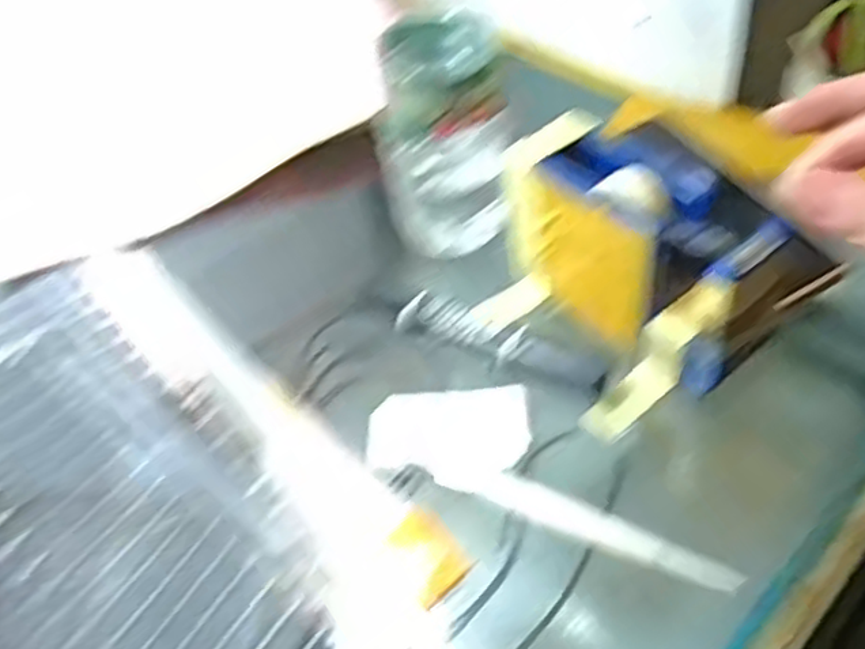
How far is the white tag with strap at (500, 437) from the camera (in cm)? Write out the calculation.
Edge pixels: (368, 434), (745, 578)
True size across the view ~ 17.8 cm
Size in pixels = sqrt((745 - 368)**2 + (578 - 434)**2) = 404 px
Focal length ~ 840 px
Depth = focal length * true size / size in pixels = 840 * 17.8 / 404 = 37.0 cm
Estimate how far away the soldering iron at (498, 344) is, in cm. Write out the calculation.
Edge pixels: (391, 306), (605, 383)
True size across the view ~ 11.2 cm
Size in pixels = sqrt((605 - 391)**2 + (383 - 306)**2) = 227 px
Depth = focal length * true size / size in pixels = 840 * 11.2 / 227 = 41.4 cm
